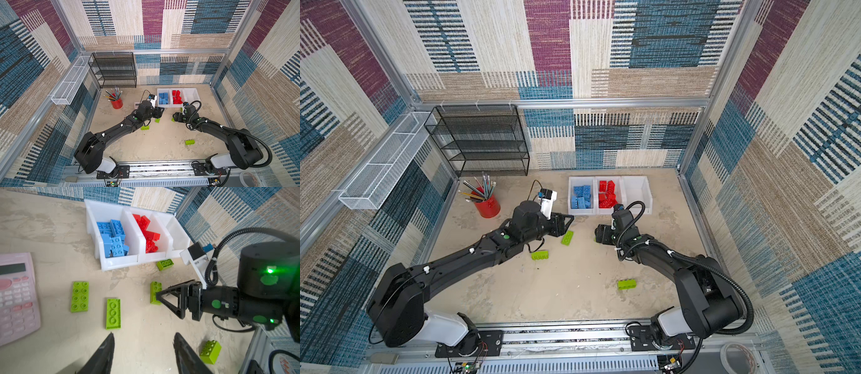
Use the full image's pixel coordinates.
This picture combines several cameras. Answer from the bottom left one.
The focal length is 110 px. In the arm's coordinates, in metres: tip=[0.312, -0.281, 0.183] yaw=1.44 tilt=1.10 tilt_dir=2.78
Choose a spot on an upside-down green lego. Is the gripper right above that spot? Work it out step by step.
Upside-down green lego: pixel (113, 314)
Spot straight below the gripper: (110, 346)
Offset right in the picture ≈ -0.005 m, ignoring height (the point only appears right of the landing spot because of the viewpoint)
Offset up in the picture ≈ 0.060 m
Picture right, in the arm's axes = (cos(yaw), sin(yaw)) = (cos(1.44), sin(1.44)) = (0.130, 0.991)
Picture up, in the arm's axes = (-sin(yaw), cos(yaw)) = (-0.991, 0.130)
Move = offset right · picture right + offset up · picture up = -0.005 · (0.130, 0.991) + 0.060 · (-0.991, 0.130) = (-0.060, 0.003) m
Target = tip + move = (0.312, -0.281) + (-0.060, 0.003) = (0.252, -0.278) m
Distance to move = √((-0.060)² + 0.003²) = 0.060 m
Lined up (within 0.02 m)? 0.060 ≥ 0.02, so no
